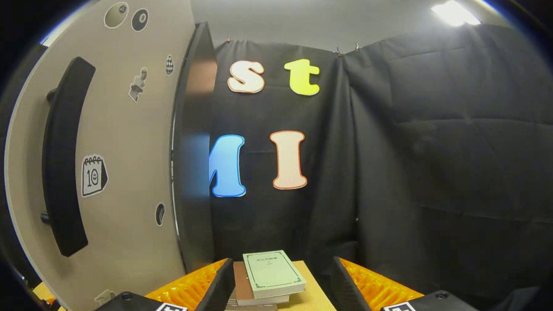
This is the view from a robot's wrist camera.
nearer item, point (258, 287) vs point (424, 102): point (258, 287)
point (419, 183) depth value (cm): 55.7
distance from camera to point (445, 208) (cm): 45.4
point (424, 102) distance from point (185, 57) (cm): 76.1
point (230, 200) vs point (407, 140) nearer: point (407, 140)
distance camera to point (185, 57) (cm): 32.9
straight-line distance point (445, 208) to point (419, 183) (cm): 14.2
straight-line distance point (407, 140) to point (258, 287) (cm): 73.2
